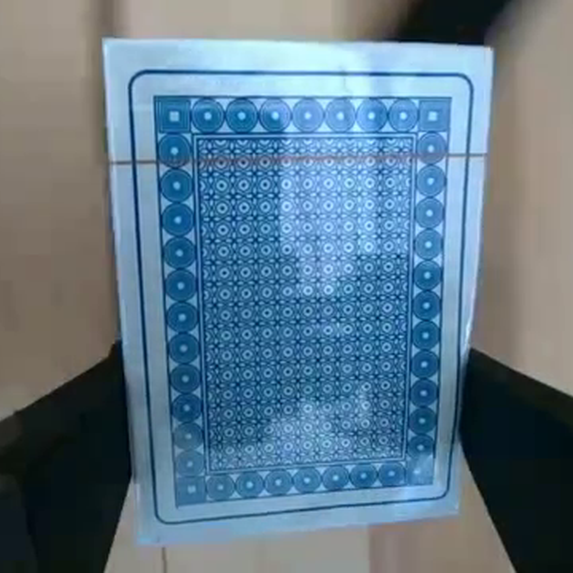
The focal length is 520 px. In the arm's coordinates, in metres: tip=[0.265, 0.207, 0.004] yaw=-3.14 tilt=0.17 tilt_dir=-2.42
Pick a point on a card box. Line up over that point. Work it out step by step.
Card box: pixel (300, 287)
Spot straight below the gripper: (302, 375)
Gap right in the picture ≈ -0.004 m
Gap up in the picture ≈ 0.023 m
Picture right, in the arm's axes = (cos(yaw), sin(yaw)) = (cos(-3.14), sin(-3.14)) = (-1.000, -0.002)
Picture up, in the arm's axes = (-sin(yaw), cos(yaw)) = (0.002, -1.000)
Move = gap right · picture right + gap up · picture up = -0.004 · (-1.000, -0.002) + 0.023 · (0.002, -1.000) = (0.004, -0.023) m
Target = tip + move = (0.265, 0.207) + (0.004, -0.023) = (0.269, 0.184) m
Length of the move = √(0.004² + (-0.023)²) = 0.023 m
Lined up to begin with (within 0.02 m)? 0.023 ≥ 0.02, so no
